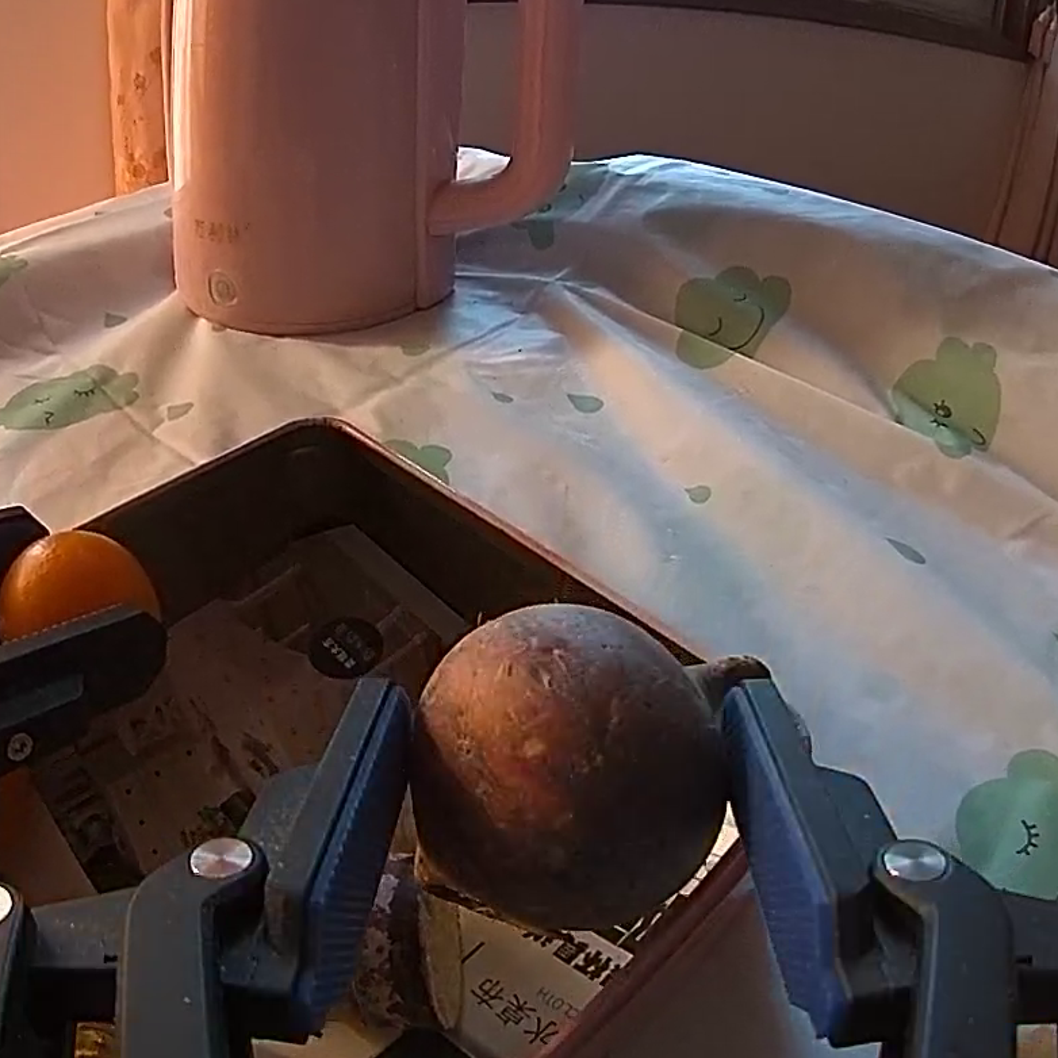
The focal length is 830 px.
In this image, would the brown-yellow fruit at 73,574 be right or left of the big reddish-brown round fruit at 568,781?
left
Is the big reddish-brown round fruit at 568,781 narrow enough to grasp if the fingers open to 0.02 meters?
no
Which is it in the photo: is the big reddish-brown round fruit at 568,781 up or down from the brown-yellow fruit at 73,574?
down
